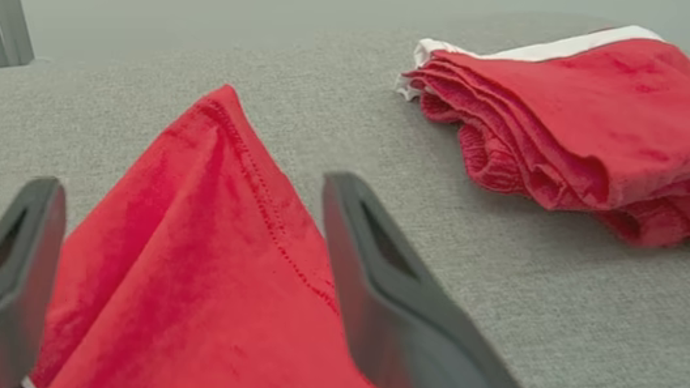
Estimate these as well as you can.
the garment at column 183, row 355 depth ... 20.8 cm.
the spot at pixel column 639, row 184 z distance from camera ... 25.3 cm.
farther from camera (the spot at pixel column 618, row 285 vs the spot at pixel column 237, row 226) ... The spot at pixel column 618, row 285.
